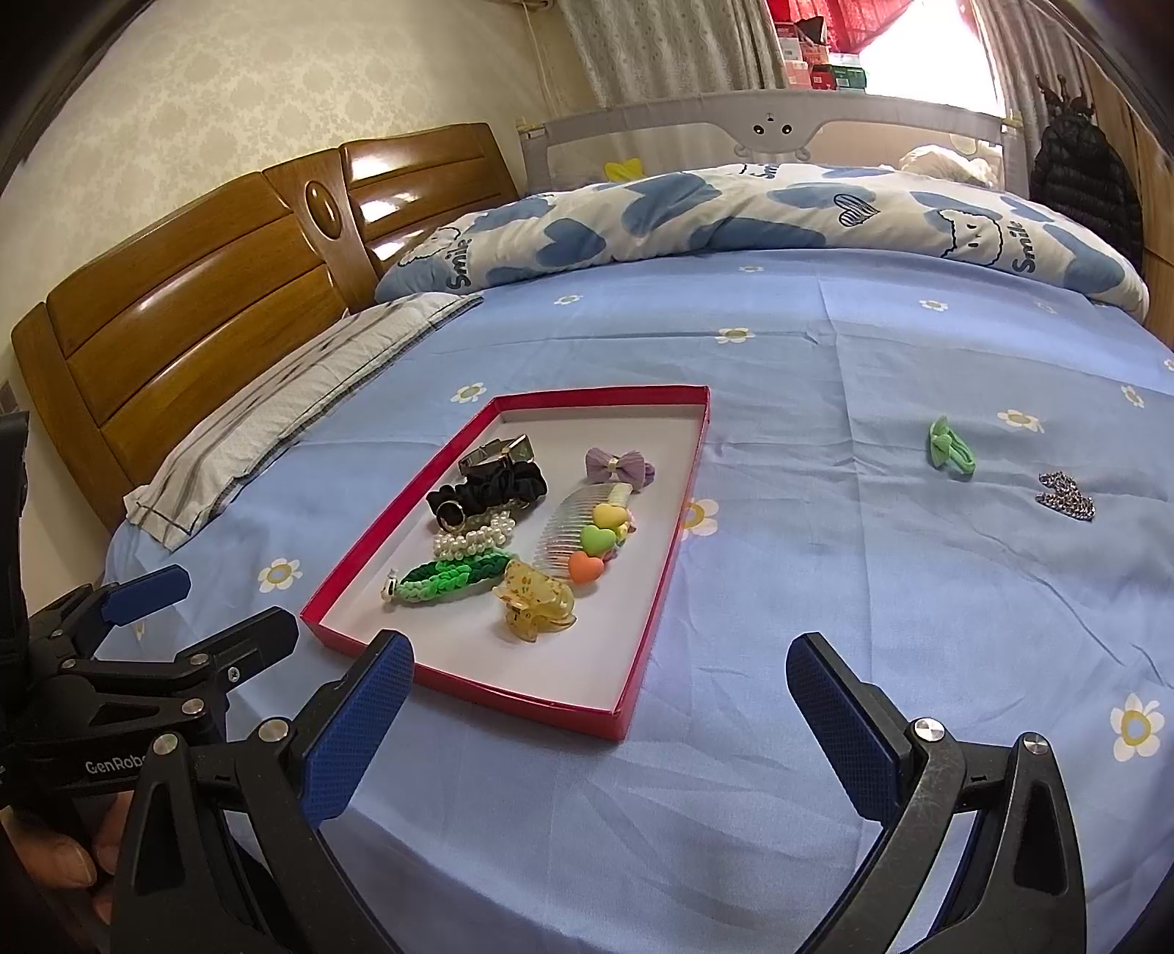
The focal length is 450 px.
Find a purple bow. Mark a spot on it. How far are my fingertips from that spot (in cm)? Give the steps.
Where the fingertips would meet: pixel (600, 629), depth ≈ 12.9 cm
Purple bow: pixel (629, 468), depth ≈ 31.1 cm
Forward = object depth − fingertip depth = 31.1 − 12.9 = 18.2 cm
Right of the fingertips ≈ 2.2 cm
Down from the fingertips ≈ -6.2 cm
Straight-line distance = √(forward² + right² + down²) = √(18.2² + 2.2² + (-6.2)²) = 19.4 cm
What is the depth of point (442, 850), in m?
0.143
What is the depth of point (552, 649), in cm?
22.6
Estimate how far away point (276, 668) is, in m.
0.237
